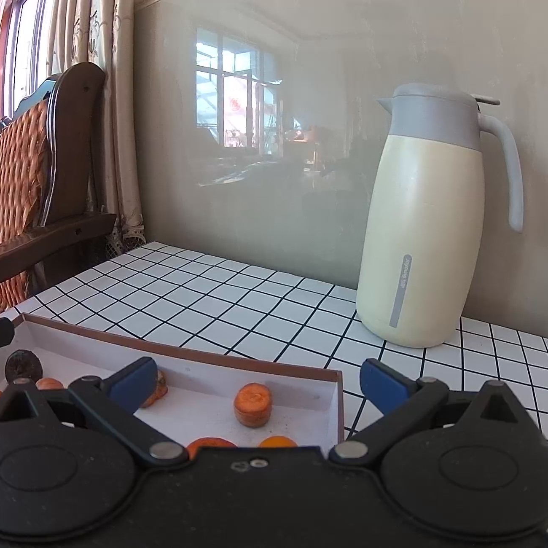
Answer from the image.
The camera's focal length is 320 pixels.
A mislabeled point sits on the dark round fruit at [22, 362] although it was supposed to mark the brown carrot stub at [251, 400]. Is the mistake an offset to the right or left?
Left
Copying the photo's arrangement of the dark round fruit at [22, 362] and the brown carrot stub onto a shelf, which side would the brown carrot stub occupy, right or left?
Right
